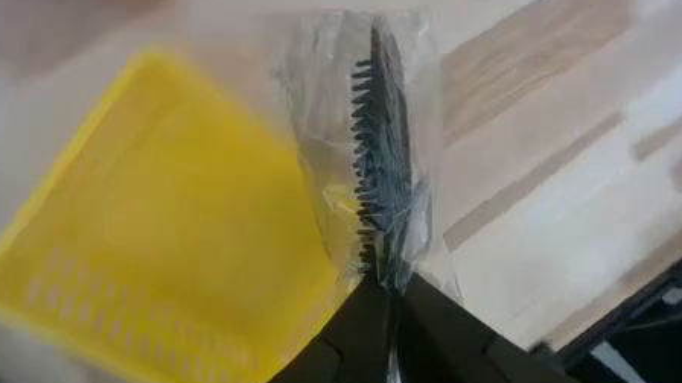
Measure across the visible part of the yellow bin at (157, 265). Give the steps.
True size ~ 13.7 cm
Edges: (99, 363), (271, 134)
Size in the image = sqrt((271 - 99)**2 + (363 - 134)**2) = 286 px
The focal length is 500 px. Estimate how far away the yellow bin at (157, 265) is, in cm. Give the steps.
Distance from the camera = focal length * true size / size in the image = 500 * 13.7 / 286 = 24.0 cm
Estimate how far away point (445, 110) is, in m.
0.269
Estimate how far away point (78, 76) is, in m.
0.209
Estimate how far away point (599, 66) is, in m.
0.295
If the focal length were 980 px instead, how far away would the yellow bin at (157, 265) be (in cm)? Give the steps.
Distance from the camera = focal length * true size / size in the image = 980 * 13.7 / 286 = 46.9 cm
